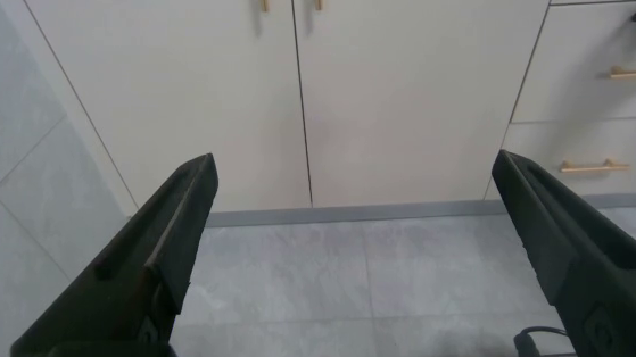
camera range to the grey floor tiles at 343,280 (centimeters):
86.2
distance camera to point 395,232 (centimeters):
96.3
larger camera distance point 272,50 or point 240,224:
point 240,224
